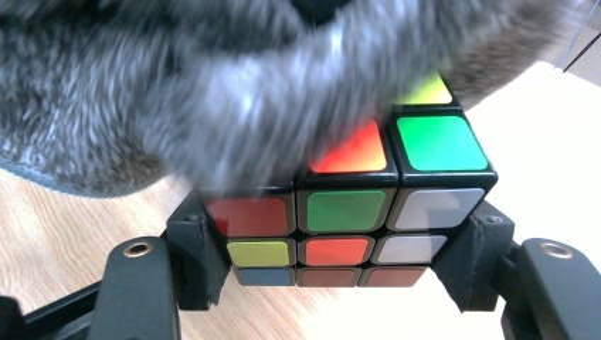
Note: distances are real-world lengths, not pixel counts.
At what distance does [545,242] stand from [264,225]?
0.063 metres

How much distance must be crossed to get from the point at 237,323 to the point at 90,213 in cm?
10.5

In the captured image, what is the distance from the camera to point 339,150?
0.068 metres

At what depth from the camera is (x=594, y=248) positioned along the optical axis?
22.1cm

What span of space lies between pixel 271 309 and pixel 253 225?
99mm

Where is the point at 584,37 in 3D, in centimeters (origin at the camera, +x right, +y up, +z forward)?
(107.0, 49.7, 115.3)

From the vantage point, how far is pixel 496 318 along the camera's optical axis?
174 mm

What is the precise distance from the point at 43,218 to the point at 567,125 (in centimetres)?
46.7

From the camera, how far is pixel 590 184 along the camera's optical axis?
269mm

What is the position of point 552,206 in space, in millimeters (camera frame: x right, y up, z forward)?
(200, -29, 243)

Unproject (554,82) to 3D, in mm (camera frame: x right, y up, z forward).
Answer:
(333, 114, 399)

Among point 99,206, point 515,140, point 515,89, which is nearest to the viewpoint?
point 99,206

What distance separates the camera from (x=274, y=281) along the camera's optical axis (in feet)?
0.337

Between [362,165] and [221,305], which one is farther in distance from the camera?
[221,305]

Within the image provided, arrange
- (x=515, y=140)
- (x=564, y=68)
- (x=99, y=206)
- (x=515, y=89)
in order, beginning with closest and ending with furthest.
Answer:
(x=99, y=206) < (x=515, y=140) < (x=515, y=89) < (x=564, y=68)

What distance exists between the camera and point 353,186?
65 mm

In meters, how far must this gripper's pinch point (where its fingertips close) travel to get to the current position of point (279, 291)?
0.080

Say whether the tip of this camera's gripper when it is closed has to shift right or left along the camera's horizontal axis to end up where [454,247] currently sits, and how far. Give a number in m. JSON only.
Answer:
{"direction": "right", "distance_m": 0.032}

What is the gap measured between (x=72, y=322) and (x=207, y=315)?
9.8 cm

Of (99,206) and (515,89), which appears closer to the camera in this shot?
(99,206)

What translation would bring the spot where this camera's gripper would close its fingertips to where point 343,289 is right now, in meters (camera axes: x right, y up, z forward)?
(0.016, -0.060, 0.058)

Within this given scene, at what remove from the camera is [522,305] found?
64 mm

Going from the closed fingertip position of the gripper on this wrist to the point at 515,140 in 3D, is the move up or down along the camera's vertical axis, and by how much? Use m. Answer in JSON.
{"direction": "up", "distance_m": 0.034}

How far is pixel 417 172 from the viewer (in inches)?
2.53

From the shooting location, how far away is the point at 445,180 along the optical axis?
2.53 inches

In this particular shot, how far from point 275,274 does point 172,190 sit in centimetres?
12.3

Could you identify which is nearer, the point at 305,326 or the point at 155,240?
the point at 155,240
